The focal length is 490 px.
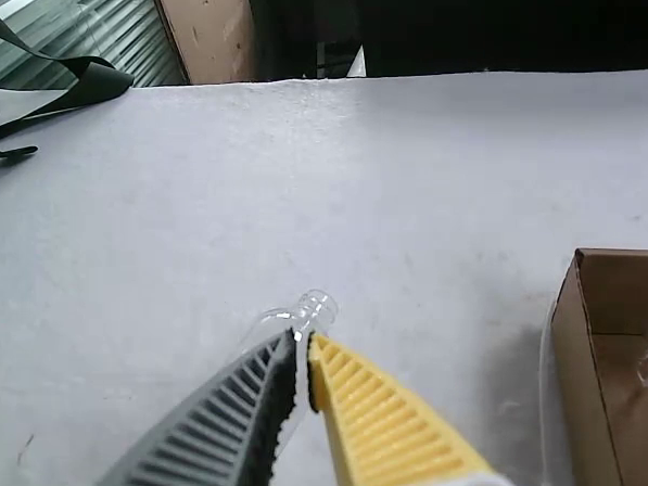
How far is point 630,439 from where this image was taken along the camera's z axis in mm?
201

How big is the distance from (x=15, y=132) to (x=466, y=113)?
40.9 centimetres

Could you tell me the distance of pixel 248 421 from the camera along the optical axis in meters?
0.098

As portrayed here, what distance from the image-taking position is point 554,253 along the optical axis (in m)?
0.278

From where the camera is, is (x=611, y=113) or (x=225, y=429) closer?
(x=225, y=429)

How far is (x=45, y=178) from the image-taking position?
39.4cm

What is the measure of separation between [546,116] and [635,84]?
91 mm

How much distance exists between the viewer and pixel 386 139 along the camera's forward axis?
380 millimetres

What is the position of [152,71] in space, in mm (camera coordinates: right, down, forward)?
(-378, -379, 1097)

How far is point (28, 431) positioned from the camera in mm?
238

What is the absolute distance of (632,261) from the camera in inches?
8.19

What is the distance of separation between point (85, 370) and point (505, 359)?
0.214 meters

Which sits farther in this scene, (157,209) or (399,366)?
(157,209)

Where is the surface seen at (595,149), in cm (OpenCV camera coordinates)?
(18.9, -6.5, 34.3)

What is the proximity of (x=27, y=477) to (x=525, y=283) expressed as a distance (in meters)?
0.262

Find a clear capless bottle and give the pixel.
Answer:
(315, 308)

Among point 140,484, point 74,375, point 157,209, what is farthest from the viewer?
point 157,209

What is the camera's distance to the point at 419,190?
331 millimetres
